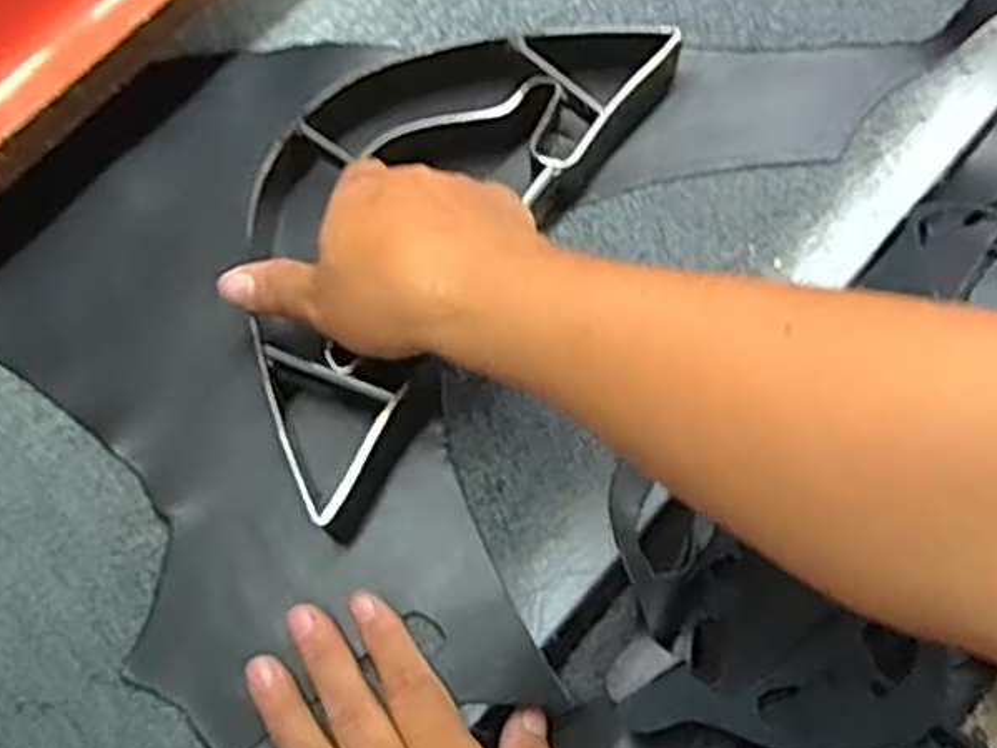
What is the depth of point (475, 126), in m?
0.451
